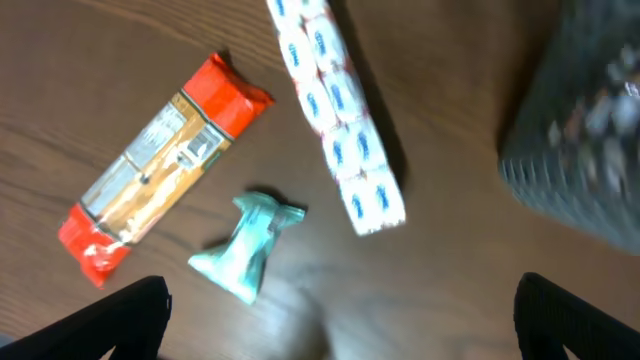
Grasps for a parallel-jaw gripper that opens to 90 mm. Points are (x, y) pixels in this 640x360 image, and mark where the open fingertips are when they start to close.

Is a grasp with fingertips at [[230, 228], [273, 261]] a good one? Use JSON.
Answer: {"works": true}

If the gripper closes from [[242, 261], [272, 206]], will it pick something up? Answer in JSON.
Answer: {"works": false, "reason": "too_narrow"}

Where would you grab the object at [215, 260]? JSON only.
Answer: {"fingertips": [[230, 226], [273, 259]]}

